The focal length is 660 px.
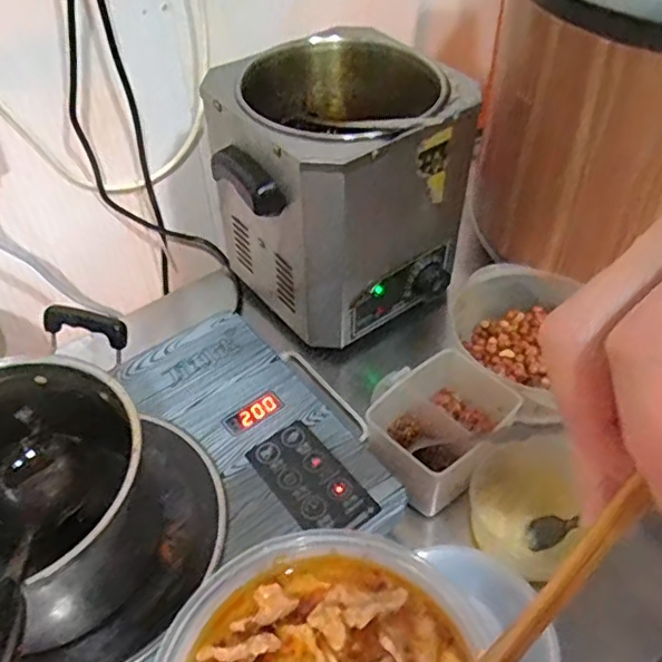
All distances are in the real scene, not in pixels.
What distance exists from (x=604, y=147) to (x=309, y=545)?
18.78 inches

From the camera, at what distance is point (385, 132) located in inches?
21.94

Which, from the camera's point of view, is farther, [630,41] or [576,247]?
[576,247]

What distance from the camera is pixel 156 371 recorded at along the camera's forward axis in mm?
635

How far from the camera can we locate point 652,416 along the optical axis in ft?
0.527

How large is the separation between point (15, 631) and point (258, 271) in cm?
48.3

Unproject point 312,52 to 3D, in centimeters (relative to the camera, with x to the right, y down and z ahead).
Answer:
(-1.9, -28.3, 66.7)

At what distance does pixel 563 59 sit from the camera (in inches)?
23.01

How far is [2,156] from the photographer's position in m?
0.662

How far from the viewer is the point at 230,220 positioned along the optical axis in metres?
0.737

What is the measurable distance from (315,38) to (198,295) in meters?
0.368

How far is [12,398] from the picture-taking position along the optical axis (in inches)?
19.65

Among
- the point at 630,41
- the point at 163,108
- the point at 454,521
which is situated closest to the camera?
the point at 630,41

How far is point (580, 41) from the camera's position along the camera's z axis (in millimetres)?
558

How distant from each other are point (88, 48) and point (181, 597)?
0.532 metres

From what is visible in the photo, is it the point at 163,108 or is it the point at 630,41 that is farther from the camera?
the point at 163,108

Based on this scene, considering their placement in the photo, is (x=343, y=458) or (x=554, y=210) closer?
(x=343, y=458)

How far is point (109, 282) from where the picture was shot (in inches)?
33.22

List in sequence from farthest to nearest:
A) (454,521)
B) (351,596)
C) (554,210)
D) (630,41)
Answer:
(554,210) → (454,521) → (630,41) → (351,596)

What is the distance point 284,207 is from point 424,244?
0.171m

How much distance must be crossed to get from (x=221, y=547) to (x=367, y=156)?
0.342 m

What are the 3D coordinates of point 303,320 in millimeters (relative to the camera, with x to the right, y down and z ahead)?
(-29, -11, 700)

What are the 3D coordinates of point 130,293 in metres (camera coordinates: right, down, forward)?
(-0.267, -0.050, 0.875)
